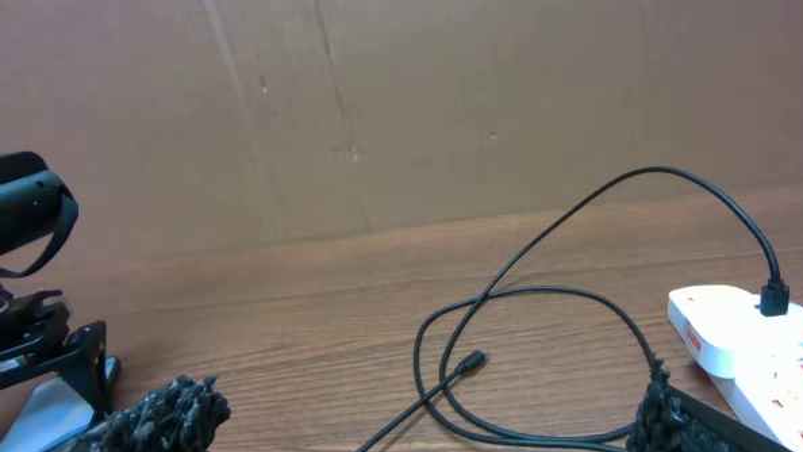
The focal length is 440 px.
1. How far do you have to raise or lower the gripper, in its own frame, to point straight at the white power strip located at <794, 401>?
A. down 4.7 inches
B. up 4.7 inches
A
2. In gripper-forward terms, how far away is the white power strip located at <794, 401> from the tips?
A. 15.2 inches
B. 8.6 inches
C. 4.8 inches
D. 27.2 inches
C
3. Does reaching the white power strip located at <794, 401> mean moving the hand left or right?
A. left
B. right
B
